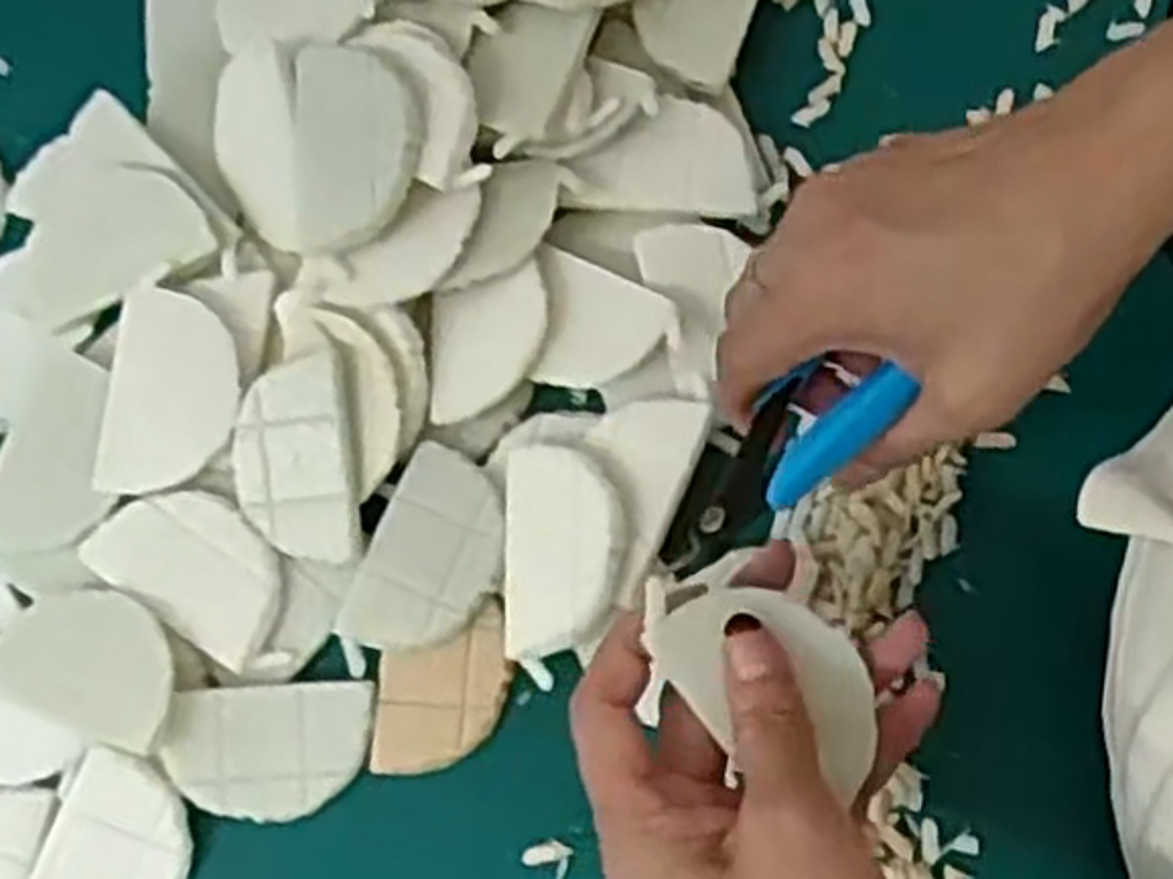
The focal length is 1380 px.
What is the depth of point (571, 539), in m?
0.440
